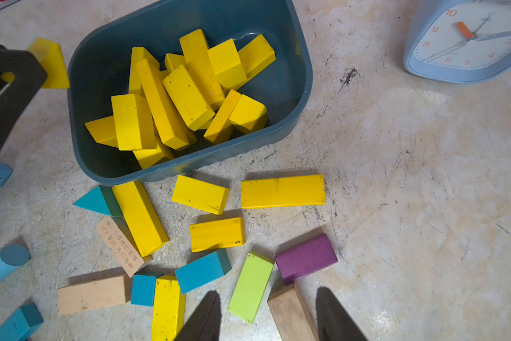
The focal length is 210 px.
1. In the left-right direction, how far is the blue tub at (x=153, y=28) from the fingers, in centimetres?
12.8 cm left to line up with the blue tub at (x=153, y=28).
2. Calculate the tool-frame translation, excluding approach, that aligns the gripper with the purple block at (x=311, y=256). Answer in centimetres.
The in-plane displacement from the gripper axis to the purple block at (x=311, y=256) amounts to 4.5 cm right and 6.8 cm down.
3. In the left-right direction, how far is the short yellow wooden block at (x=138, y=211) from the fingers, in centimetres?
15.2 cm left to line up with the short yellow wooden block at (x=138, y=211).
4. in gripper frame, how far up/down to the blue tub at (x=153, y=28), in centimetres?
The gripper's vertical error to the blue tub at (x=153, y=28), expressed in its own frame, is 13.0 cm up.
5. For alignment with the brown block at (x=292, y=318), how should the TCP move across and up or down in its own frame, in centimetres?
Aligning the claw with the brown block at (x=292, y=318) in the end effector's frame takes 2.4 cm right and 10.3 cm down.
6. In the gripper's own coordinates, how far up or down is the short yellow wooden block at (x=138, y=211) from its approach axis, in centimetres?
The TCP, moving up or down in the gripper's frame to center on the short yellow wooden block at (x=138, y=211), needs to go 4.8 cm down.
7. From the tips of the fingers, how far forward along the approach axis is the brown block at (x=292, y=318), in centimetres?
6.4 cm ahead.
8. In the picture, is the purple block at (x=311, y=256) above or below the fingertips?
The purple block at (x=311, y=256) appears above the fingertips in the picture.
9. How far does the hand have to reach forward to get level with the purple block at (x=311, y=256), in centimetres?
Looks like 10.3 cm.
